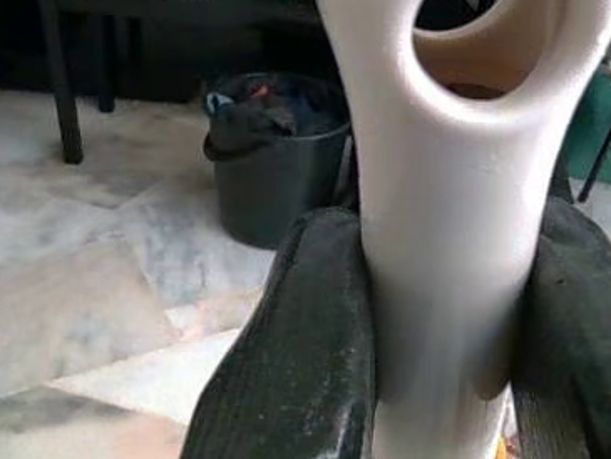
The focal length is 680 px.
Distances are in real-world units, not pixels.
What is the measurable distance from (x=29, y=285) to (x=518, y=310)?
1.268m

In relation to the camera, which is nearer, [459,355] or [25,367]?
[459,355]

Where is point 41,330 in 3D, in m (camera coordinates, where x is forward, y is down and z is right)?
(1.160, 0.162, -0.422)

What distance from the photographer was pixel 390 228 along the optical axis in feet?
0.240

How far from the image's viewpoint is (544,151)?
0.067 m

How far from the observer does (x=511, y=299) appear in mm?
77

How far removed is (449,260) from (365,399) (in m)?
0.017

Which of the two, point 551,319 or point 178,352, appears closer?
point 551,319

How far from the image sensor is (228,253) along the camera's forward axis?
4.433 ft

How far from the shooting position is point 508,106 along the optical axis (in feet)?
0.206

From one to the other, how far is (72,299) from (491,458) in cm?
120.0

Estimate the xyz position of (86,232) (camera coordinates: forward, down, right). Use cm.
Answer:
(137.5, 0.3, -41.9)

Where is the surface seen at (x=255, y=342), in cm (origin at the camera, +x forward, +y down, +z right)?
(6.8, 1.1, -0.5)

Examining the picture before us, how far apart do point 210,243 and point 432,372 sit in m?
1.304

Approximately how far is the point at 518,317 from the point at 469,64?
30mm

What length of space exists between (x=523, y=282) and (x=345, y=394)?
27mm

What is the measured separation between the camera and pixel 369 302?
78mm

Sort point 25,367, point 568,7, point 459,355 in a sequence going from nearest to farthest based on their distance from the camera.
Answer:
point 568,7 → point 459,355 → point 25,367

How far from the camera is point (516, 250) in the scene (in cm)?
7.3

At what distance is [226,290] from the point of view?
1.266 m

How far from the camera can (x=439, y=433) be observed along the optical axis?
91 millimetres

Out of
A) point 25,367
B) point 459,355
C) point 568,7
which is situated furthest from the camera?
point 25,367

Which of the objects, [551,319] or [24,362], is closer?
[551,319]
